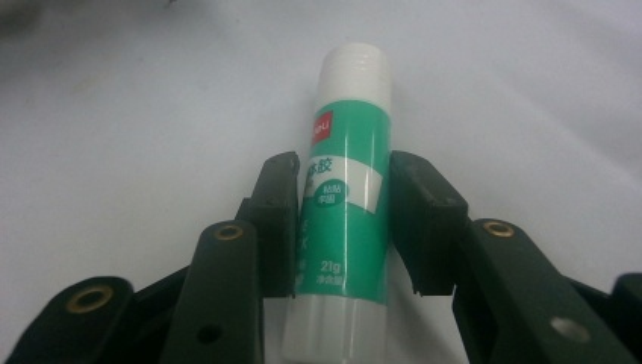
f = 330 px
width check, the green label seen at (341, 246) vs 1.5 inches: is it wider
no
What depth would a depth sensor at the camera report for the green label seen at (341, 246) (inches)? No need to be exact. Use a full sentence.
The depth of the green label seen at (341, 246) is 3 inches.
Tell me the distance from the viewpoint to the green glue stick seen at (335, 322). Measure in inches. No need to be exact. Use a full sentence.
The camera depth at the green glue stick seen at (335, 322) is 3 inches.
